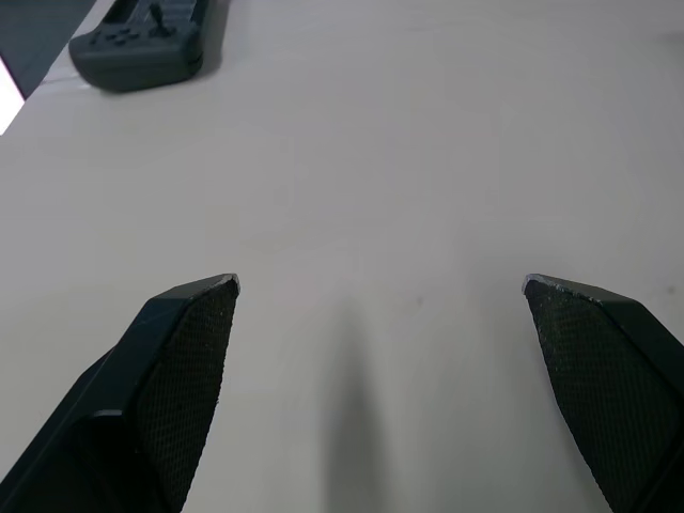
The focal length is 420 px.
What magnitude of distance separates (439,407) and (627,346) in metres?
0.084

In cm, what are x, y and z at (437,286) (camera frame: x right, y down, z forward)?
(3.8, 1.3, 16.8)

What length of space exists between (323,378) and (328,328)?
20 millimetres

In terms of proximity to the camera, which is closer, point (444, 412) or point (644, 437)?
point (644, 437)

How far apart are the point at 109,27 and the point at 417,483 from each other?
357 millimetres

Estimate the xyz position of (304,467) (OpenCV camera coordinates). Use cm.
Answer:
(-1.2, 6.6, 13.0)

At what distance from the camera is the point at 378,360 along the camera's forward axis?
0.152 meters

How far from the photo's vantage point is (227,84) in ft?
0.992

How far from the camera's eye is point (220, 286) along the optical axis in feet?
0.281

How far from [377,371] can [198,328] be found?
8.9 centimetres

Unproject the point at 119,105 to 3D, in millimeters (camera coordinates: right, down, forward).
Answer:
(-160, -107, 299)

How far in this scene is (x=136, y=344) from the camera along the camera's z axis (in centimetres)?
6.2

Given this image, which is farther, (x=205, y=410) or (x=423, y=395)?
(x=423, y=395)

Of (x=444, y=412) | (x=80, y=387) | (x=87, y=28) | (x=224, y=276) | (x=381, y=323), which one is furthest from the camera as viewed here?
(x=87, y=28)

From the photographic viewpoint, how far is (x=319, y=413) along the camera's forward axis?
0.462ft

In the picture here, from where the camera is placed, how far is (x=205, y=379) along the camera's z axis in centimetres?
7.8

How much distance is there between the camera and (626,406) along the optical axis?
0.211 feet

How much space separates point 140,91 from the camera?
0.309 meters

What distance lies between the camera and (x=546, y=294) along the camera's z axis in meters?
0.091

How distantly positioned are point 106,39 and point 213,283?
31.4 cm

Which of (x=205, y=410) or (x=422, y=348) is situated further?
(x=422, y=348)

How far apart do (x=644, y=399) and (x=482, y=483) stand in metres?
0.075

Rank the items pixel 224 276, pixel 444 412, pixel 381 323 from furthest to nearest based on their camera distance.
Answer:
pixel 381 323
pixel 444 412
pixel 224 276
